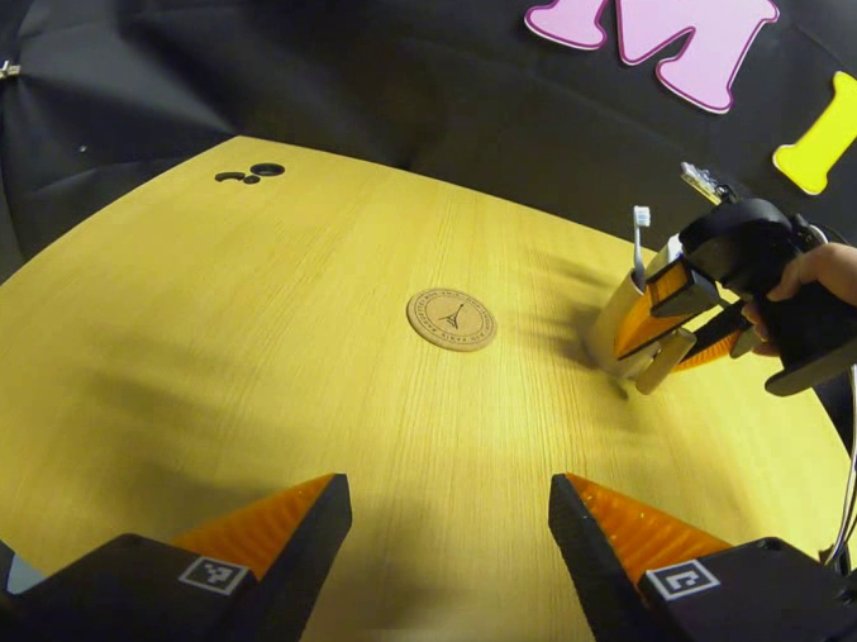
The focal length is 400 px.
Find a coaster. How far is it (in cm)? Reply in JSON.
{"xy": [451, 319], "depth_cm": 38.3}
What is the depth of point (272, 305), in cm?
32.4
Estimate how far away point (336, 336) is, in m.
0.322
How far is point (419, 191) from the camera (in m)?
0.600
